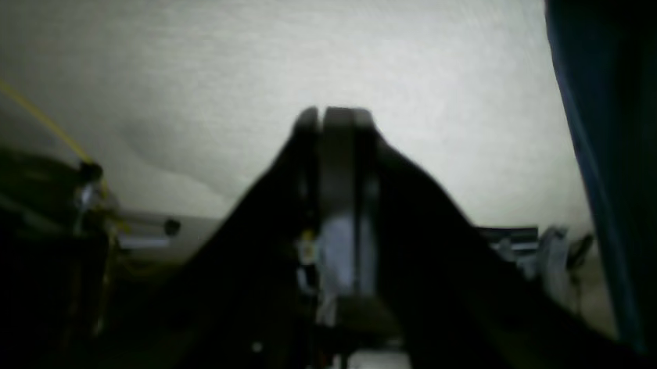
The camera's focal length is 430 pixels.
1. Which has the larger distance to the camera, the point at <113, 63> or the point at <134, 133>?
I think the point at <134, 133>.
2. If I'm looking through this camera, how far away is the point at <305, 83>? Round it.
I'd say 1.1 meters.
3. Is the distance from the camera to the point at <217, 140> smaller than the distance from the camera to the point at <505, 105>?
No
4. Which is the closer of the two, the point at <78, 201> or the point at <1, 100>?
It's the point at <1, 100>.
